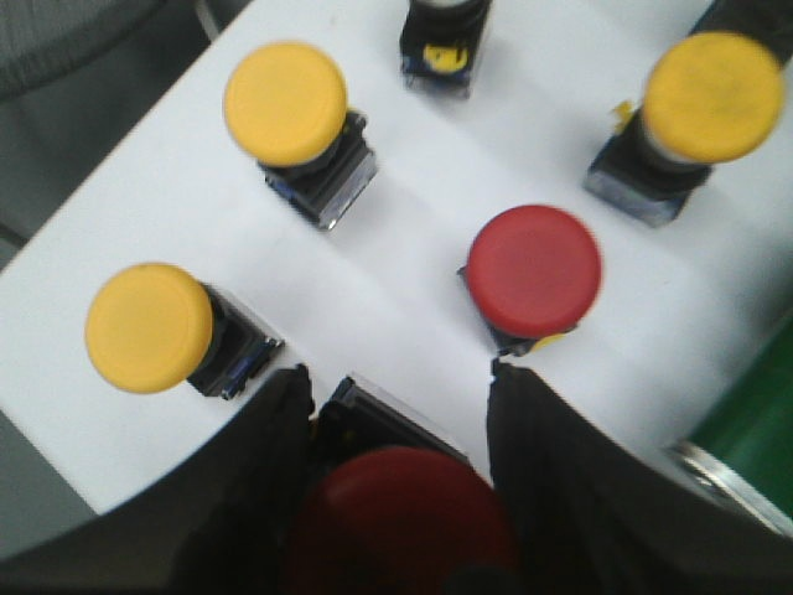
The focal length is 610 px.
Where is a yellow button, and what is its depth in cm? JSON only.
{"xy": [150, 316], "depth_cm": 17.9}
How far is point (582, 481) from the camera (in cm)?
7.3
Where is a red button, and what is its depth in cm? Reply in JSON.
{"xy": [533, 269], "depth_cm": 17.2}
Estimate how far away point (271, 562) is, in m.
0.082
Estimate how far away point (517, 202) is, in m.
0.252
